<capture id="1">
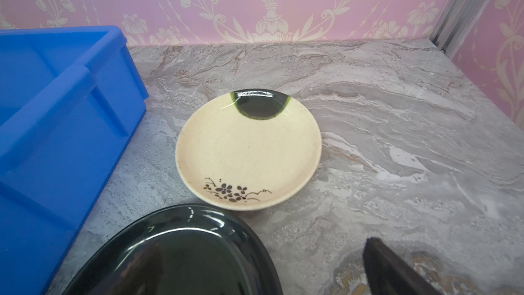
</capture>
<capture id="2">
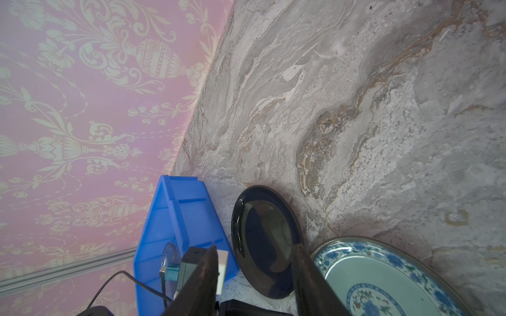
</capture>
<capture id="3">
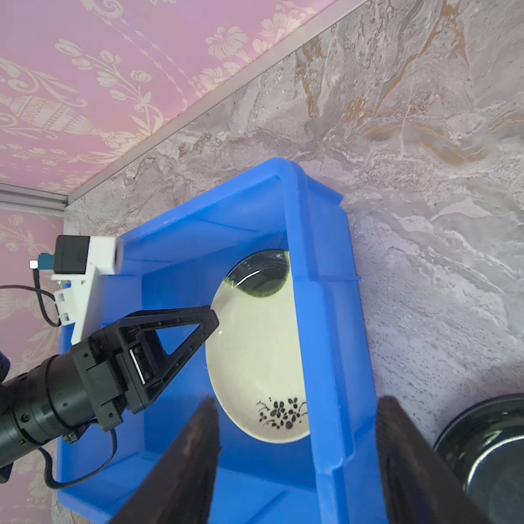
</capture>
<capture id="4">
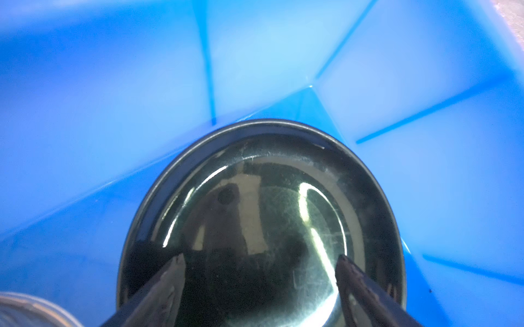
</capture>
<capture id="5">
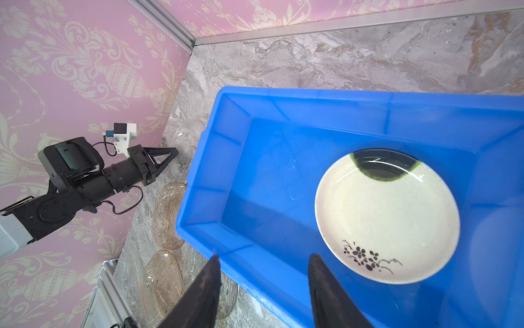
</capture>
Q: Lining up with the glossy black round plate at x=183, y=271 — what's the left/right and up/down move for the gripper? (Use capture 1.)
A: Left: 5.8 cm and down: 6.5 cm
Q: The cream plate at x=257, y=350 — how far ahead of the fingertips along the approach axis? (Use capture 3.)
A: Approximately 16.7 cm
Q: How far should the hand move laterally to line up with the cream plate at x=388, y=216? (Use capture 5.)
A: Right: 16.0 cm
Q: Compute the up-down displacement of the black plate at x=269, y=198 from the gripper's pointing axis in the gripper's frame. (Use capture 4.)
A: Up: 2.1 cm
